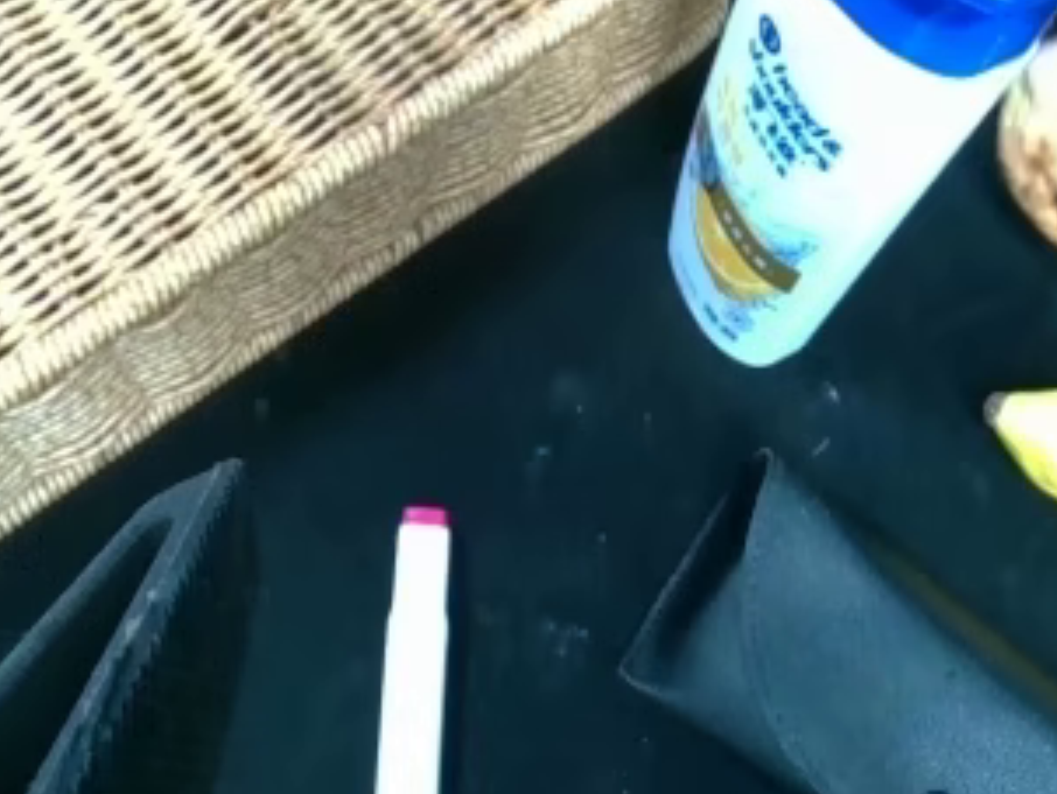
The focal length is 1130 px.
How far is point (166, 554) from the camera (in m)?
0.100
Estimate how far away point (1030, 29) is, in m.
0.181
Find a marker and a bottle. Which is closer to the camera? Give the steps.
Marker: at (407, 792), depth: about 28.9 cm
Bottle: at (897, 5), depth: about 18.3 cm
Compare the depths: 18.3 < 28.9
Answer: bottle
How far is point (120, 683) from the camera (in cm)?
8.8
